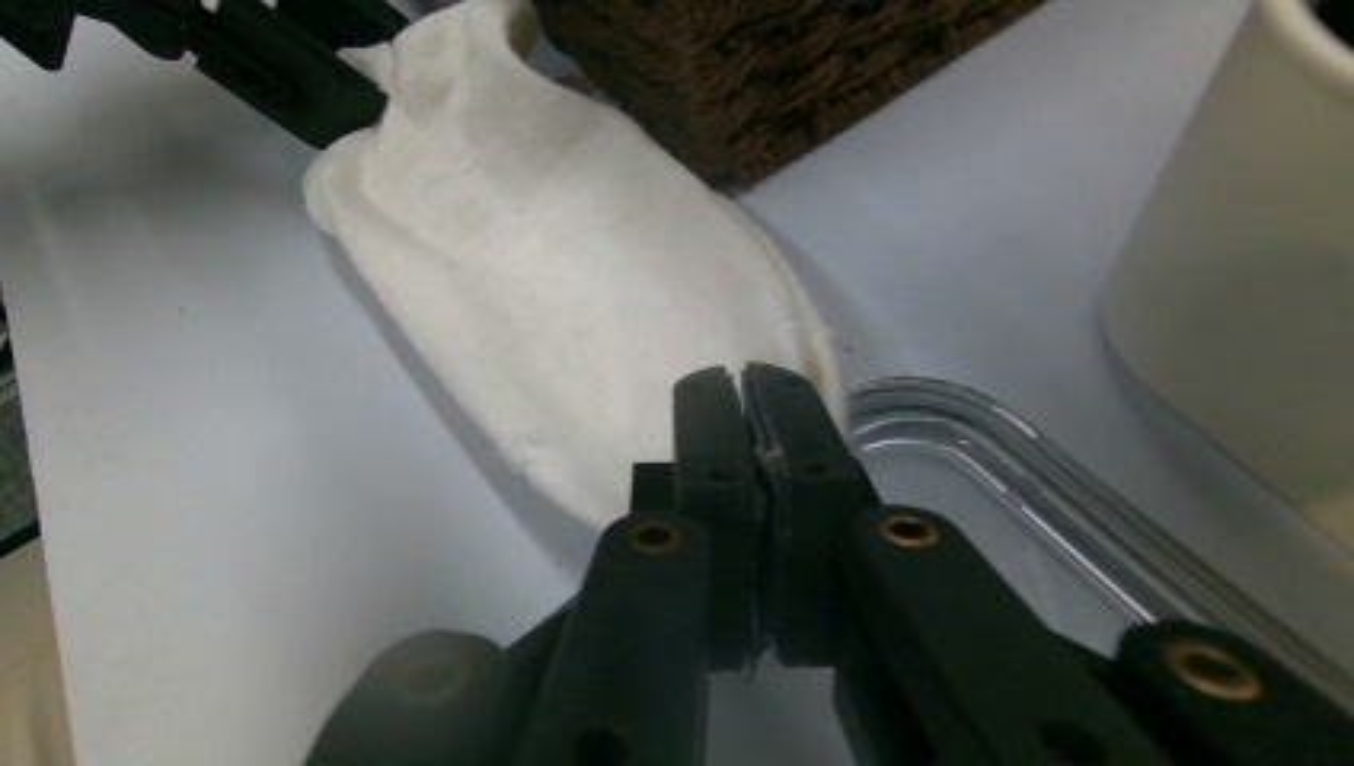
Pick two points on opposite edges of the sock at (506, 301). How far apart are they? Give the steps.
True size: about 8.3 cm
Edge pixels: (410, 372), (685, 170)
Size in the image = sqrt((685 - 410)^2 + (372 - 170)^2) = 341 px
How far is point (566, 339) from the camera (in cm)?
13.8
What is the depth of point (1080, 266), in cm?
15.7
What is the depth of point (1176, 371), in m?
0.128
